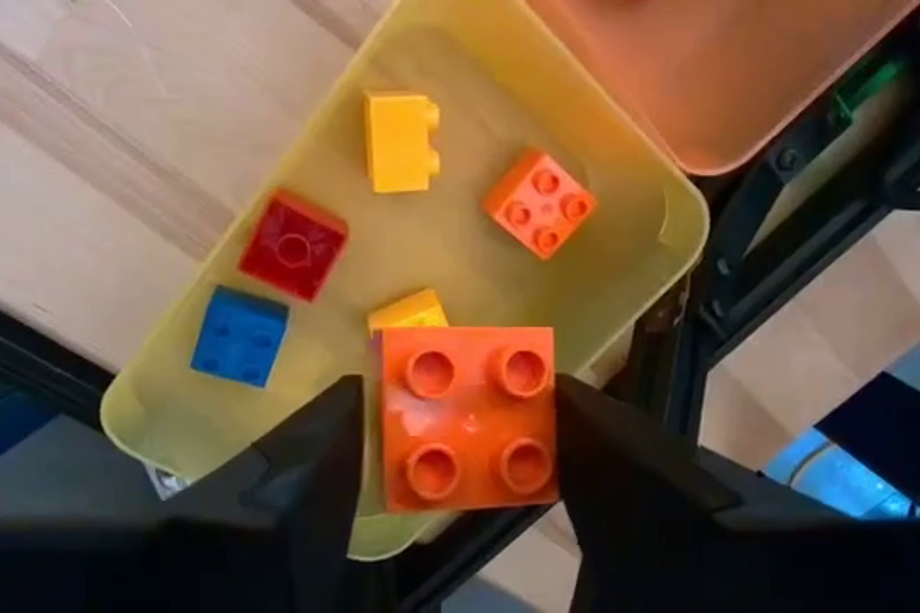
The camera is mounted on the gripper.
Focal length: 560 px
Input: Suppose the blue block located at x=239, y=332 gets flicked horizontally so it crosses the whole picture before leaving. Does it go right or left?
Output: Right.
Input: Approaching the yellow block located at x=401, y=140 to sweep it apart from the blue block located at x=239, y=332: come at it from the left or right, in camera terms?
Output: Left.
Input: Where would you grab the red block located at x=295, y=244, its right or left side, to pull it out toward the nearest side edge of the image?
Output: Left.
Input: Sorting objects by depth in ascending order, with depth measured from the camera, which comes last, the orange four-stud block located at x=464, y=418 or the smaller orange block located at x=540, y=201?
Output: The smaller orange block.
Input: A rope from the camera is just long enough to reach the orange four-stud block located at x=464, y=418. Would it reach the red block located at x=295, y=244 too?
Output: No.
